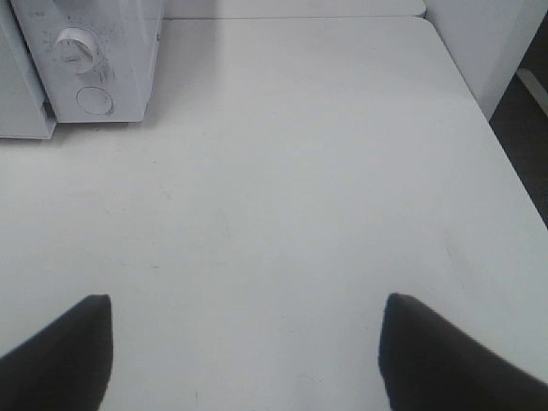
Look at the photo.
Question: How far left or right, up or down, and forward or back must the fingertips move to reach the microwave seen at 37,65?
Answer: To get to the microwave: 8 in to the left, 1 in up and 15 in forward.

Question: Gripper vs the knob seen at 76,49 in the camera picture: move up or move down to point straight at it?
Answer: The gripper should go up.

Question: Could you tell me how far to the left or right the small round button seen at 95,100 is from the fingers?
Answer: That's 6 in to the left.

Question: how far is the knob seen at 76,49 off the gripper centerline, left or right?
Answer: It's 6 in to the left.

